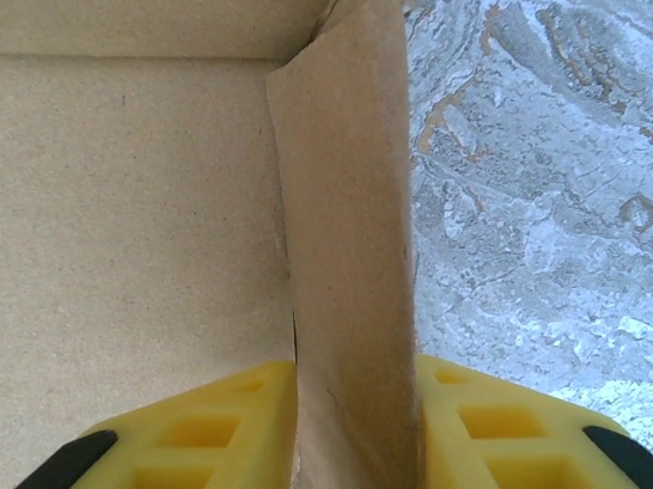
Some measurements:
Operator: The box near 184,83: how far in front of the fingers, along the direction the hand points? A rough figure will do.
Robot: About 0.04m.
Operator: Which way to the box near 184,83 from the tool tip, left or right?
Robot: Left.
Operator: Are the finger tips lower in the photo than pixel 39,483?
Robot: No.
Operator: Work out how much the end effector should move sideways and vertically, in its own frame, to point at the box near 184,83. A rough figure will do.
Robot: Left 0.04m; up 0.05m.
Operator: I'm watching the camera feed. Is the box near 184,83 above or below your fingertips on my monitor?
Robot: Above.
